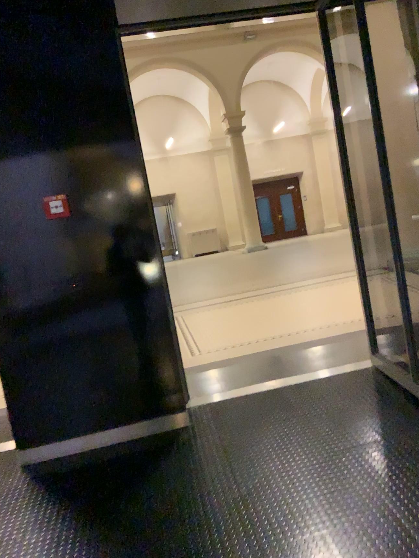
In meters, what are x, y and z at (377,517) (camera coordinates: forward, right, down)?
(2.07, 0.67, 0.95)

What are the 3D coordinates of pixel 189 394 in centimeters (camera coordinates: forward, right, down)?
(371, -15, 82)

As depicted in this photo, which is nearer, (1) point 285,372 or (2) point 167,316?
(2) point 167,316

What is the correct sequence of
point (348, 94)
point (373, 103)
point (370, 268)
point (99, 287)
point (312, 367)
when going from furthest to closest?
point (348, 94) → point (312, 367) → point (370, 268) → point (99, 287) → point (373, 103)

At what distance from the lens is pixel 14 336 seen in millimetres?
3063

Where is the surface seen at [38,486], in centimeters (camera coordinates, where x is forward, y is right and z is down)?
(281, -91, 111)

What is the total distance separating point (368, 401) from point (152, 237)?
5.36 feet

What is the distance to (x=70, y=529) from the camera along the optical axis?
2361mm

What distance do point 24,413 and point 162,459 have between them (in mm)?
882

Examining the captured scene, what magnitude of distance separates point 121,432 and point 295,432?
1039 mm

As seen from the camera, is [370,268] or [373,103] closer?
[373,103]

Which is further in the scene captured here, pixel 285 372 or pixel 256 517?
pixel 285 372

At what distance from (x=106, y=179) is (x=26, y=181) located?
1.49 feet

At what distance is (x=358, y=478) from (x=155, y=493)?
38.1 inches

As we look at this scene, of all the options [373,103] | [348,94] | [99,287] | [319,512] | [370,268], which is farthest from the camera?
[348,94]

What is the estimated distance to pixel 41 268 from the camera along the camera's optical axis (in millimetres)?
3004

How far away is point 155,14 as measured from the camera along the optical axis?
10.8 ft

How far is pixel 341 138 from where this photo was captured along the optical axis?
351 cm

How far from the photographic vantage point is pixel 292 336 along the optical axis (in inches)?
192

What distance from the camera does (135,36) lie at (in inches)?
132

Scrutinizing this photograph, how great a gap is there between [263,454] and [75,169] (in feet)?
6.25

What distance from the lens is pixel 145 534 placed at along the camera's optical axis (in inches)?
87.6

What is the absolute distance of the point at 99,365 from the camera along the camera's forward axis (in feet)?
10.3
